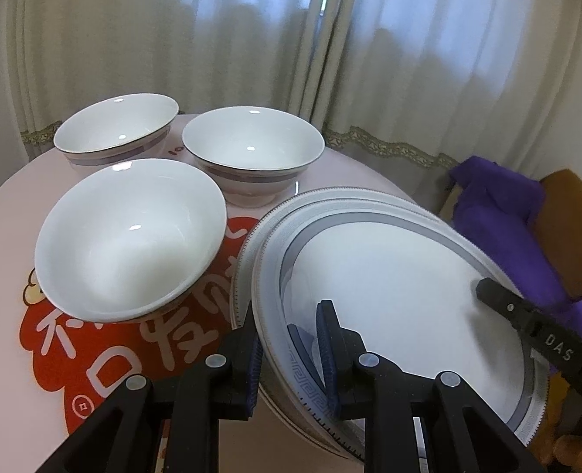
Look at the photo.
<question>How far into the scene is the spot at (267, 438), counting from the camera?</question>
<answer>12cm</answer>
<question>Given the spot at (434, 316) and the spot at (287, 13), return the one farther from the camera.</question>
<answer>The spot at (287, 13)</answer>
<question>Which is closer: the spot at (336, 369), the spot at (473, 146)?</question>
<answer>The spot at (336, 369)</answer>
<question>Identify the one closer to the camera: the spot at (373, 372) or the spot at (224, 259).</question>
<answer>The spot at (373, 372)</answer>
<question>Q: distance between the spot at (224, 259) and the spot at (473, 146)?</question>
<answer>123cm</answer>
